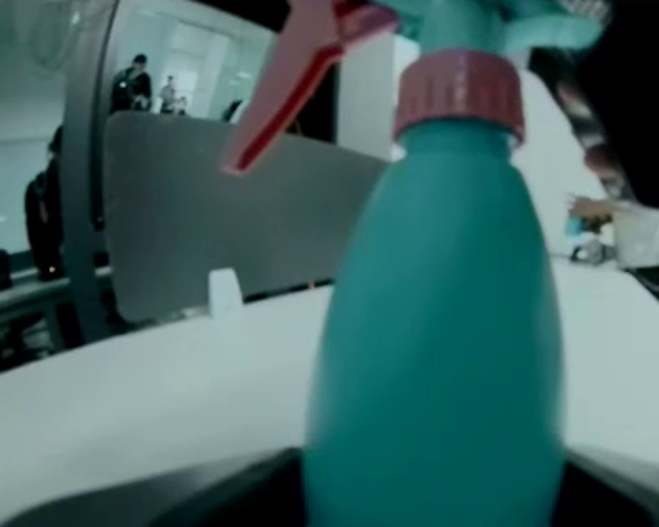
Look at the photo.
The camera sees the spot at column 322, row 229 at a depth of 50.7 cm.
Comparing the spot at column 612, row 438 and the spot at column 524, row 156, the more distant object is the spot at column 524, row 156.
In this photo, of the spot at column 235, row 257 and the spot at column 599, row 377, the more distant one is the spot at column 235, row 257.
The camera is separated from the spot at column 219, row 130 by 37.8 cm.
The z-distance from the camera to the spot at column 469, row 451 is 3.8 cm.
